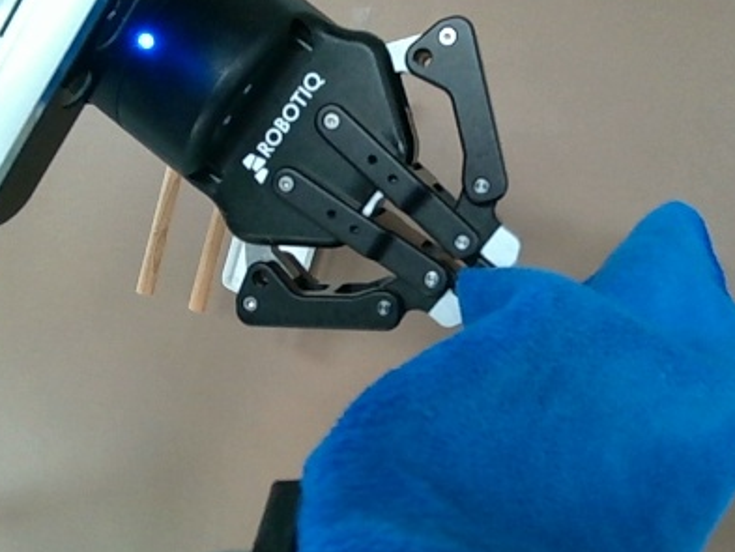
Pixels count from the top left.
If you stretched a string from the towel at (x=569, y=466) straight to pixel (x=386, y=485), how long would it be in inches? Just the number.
2.2
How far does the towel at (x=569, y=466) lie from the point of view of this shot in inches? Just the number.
7.1
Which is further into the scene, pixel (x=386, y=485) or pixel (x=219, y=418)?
pixel (x=219, y=418)
